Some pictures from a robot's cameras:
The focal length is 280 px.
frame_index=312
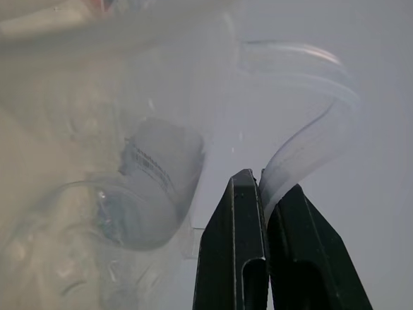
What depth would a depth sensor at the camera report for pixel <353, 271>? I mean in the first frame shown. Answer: ~60 millimeters.
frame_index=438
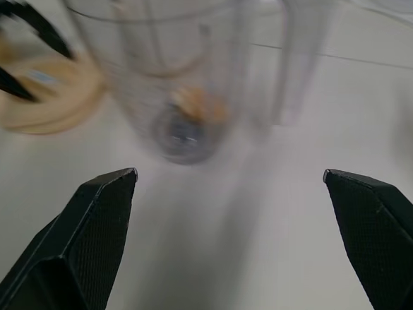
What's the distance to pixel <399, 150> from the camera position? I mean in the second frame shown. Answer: ~267 millimeters.
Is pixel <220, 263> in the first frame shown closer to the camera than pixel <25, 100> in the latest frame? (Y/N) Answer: Y.
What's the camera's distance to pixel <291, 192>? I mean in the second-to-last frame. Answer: ~74 millimeters.
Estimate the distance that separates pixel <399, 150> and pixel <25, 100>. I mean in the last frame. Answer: ~408 millimeters.
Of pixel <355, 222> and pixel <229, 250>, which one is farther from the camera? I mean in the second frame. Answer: Pixel <229, 250>.
